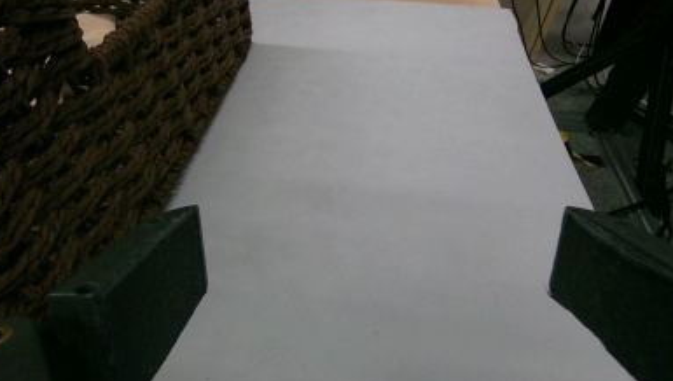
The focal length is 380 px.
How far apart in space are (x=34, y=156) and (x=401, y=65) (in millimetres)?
242

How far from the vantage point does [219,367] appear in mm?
142

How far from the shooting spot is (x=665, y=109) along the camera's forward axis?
93.9cm

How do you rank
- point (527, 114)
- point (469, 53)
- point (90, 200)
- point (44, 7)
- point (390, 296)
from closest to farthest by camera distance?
point (44, 7), point (90, 200), point (390, 296), point (527, 114), point (469, 53)

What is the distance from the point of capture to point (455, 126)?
9.54 inches

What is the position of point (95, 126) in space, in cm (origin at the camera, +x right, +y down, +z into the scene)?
(-8.8, -2.3, 14.0)

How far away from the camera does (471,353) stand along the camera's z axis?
0.146m

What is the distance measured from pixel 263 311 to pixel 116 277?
104mm

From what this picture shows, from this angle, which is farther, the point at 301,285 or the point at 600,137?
the point at 600,137

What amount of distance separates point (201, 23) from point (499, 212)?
19.3 cm

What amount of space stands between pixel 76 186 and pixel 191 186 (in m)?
0.073

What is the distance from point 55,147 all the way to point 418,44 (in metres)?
0.273

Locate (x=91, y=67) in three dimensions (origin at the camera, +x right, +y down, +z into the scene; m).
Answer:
(-0.087, -0.044, 0.136)

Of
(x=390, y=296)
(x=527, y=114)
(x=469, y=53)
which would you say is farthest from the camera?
(x=469, y=53)

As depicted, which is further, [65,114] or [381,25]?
[381,25]

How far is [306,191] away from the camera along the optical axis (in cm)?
20.4

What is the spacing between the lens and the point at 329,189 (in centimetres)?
20.5

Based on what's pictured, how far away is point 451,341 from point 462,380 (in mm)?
14

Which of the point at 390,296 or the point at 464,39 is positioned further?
the point at 464,39

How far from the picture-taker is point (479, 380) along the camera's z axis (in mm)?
139

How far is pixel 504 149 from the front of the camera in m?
0.228

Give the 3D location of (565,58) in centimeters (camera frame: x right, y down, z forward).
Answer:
(87.4, -50.4, 142.8)

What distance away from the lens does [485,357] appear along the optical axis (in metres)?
0.145
